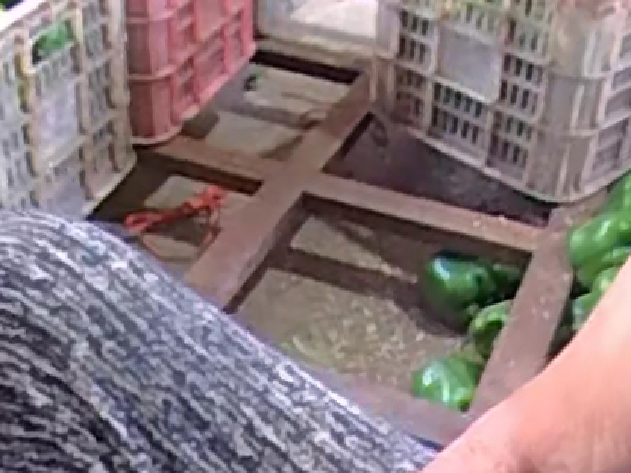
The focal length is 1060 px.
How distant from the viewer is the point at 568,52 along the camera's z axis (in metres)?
1.191

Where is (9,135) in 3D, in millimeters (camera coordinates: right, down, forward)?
(-296, -98, 1019)

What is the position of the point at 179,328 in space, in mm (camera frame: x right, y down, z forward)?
(-57, 38, 439)

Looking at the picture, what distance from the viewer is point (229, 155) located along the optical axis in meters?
1.425

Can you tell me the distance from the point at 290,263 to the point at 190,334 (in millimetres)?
875

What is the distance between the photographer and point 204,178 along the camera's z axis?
4.537ft

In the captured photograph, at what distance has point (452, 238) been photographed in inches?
49.58

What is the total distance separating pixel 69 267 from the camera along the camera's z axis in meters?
0.437

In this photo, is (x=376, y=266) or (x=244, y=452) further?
(x=376, y=266)

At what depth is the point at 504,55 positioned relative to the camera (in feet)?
4.136

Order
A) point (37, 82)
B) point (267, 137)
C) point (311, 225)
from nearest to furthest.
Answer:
point (37, 82), point (311, 225), point (267, 137)

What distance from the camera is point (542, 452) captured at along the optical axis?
0.362 m

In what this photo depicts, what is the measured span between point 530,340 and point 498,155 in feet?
1.062

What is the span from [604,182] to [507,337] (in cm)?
34.6

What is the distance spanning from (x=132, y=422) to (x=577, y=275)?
0.833 metres

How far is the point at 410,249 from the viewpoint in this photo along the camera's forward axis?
1.294 meters

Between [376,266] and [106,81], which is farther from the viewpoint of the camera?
[376,266]

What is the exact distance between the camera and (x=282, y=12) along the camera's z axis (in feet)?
5.658

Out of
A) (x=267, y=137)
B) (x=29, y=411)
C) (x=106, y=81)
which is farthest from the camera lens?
(x=267, y=137)

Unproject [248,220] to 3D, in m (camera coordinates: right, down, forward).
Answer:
(-0.079, -0.019, 1.235)

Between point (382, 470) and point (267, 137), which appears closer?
point (382, 470)

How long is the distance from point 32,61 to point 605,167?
2.300 feet

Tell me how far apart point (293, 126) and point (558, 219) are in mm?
496
